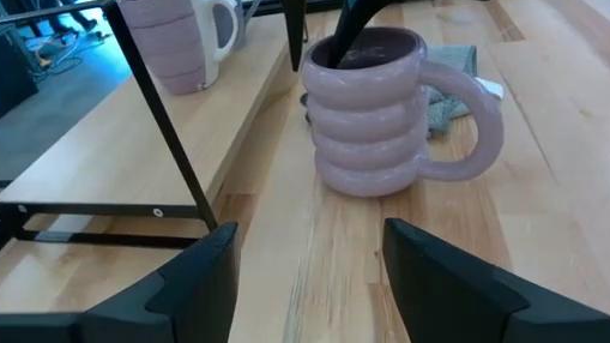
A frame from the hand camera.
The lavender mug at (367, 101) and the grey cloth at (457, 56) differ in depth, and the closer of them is the lavender mug.
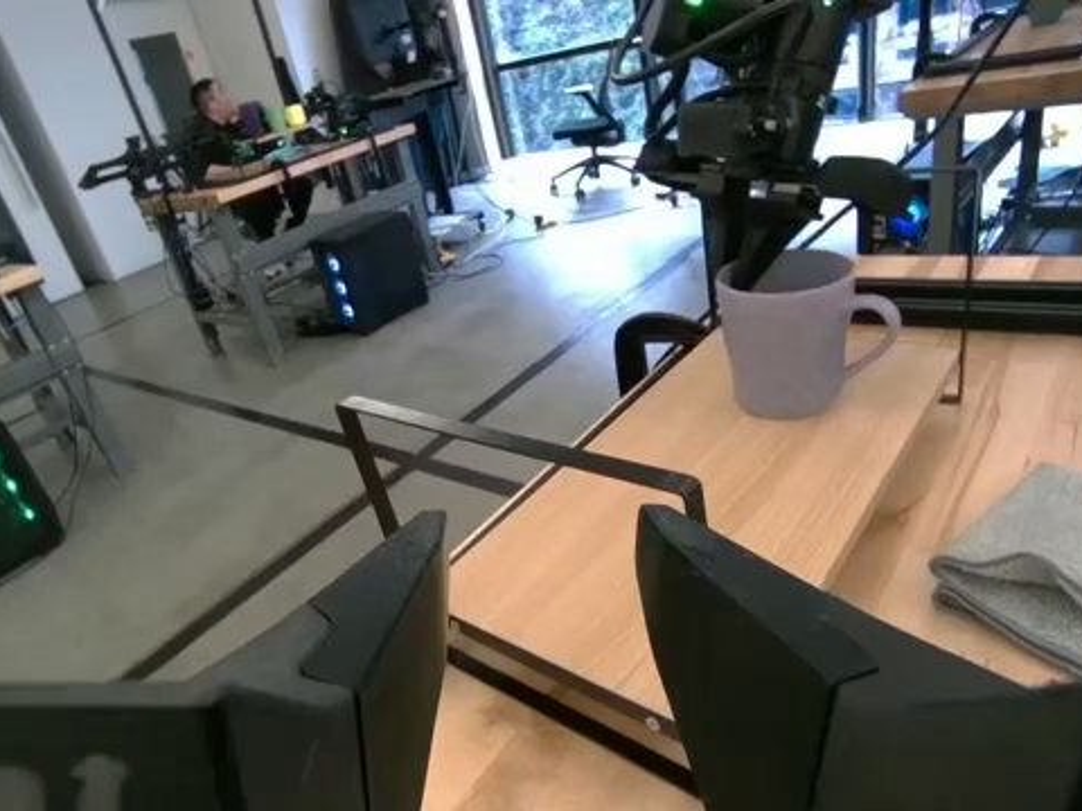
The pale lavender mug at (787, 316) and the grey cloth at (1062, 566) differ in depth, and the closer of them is the grey cloth.
